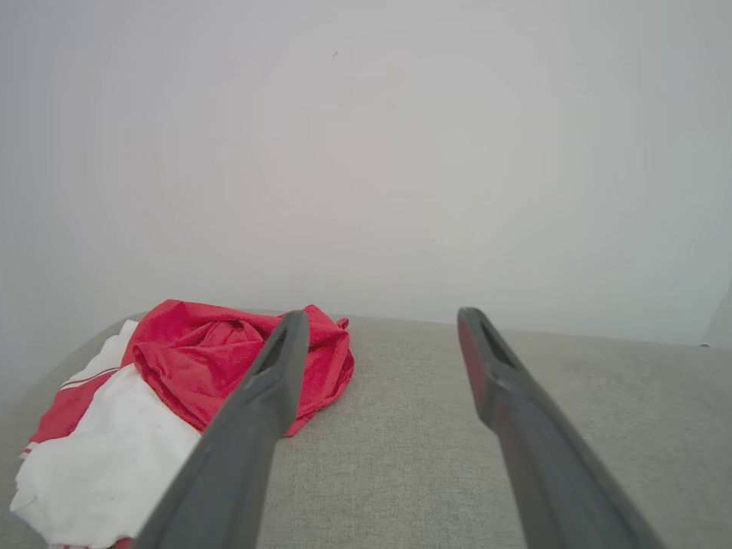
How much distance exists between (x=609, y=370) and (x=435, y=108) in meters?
0.419

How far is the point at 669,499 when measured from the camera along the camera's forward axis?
0.849 feet

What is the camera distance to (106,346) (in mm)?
420

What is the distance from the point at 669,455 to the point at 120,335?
567 millimetres

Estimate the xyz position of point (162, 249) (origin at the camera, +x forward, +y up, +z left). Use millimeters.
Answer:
(616, 40, 328)

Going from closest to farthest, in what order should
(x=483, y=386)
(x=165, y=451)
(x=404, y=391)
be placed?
(x=483, y=386), (x=165, y=451), (x=404, y=391)

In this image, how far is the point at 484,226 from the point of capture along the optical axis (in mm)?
630

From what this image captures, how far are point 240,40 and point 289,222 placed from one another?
26.2 centimetres

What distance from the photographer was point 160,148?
552mm

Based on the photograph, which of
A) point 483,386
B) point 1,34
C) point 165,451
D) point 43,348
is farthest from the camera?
point 43,348

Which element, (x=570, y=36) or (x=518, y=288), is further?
(x=518, y=288)

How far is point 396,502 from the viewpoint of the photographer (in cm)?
25.9

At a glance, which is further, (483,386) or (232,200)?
(232,200)

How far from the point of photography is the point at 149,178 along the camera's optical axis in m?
0.569

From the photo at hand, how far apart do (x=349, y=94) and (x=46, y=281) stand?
0.579 metres

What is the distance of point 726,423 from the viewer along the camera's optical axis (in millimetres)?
322

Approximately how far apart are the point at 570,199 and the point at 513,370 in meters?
0.649

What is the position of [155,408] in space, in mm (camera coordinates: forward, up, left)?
(260, -90, 142)

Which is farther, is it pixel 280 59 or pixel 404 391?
pixel 280 59

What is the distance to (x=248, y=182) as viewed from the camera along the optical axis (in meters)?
0.579

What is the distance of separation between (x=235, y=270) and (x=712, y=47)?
2.795 ft

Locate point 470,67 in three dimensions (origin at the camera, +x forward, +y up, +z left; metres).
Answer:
(0.529, 0.304, -0.154)

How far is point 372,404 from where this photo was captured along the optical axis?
338mm
